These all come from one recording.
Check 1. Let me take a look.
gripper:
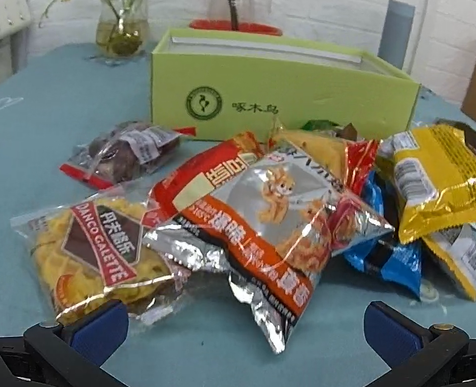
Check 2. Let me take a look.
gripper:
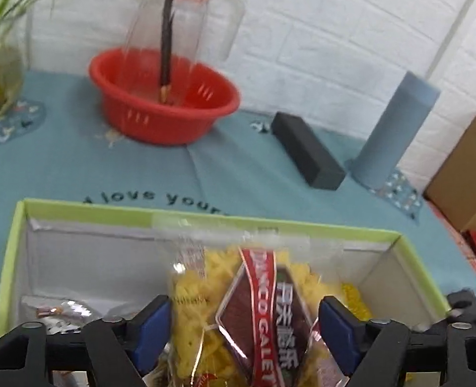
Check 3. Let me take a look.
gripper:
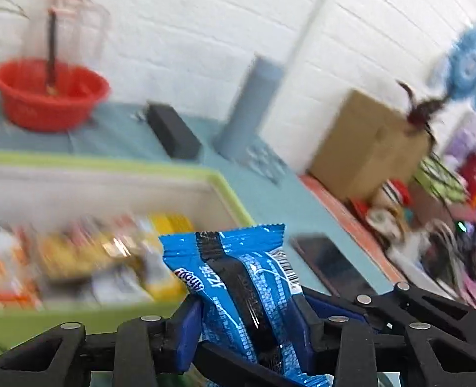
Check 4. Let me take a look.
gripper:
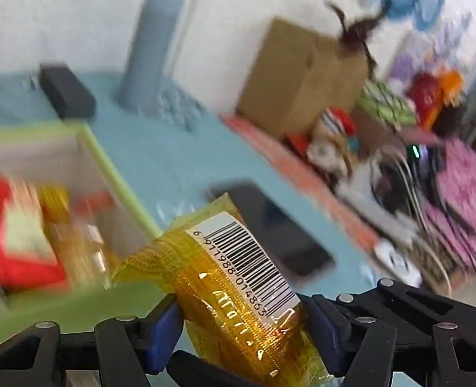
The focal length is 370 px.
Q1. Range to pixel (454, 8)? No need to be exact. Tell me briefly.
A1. The depth is 122 centimetres.

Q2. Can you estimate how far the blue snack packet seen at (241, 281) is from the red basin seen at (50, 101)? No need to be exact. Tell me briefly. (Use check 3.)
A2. I'd say 41 centimetres.

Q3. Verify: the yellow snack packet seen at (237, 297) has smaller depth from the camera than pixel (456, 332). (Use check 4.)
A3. No.

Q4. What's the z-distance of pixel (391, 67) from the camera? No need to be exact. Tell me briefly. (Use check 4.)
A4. 122 centimetres or so.

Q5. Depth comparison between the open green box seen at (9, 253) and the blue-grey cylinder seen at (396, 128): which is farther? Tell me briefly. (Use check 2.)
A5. The blue-grey cylinder is farther.

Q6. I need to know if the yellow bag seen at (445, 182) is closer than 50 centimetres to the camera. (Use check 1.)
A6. Yes.

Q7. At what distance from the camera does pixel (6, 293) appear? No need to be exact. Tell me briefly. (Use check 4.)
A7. Approximately 17 centimetres.

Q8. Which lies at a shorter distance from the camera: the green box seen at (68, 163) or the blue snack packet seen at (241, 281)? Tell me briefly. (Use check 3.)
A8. The blue snack packet sits closer.

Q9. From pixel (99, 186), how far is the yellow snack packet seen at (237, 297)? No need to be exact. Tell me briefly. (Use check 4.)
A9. ~18 centimetres

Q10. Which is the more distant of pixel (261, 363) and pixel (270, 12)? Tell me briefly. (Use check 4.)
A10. Pixel (270, 12), it's more distant.

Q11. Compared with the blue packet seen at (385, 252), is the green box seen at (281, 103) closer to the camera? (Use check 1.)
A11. No.

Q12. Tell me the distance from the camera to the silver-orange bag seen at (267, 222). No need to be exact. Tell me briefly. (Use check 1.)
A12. Its depth is about 20 centimetres.

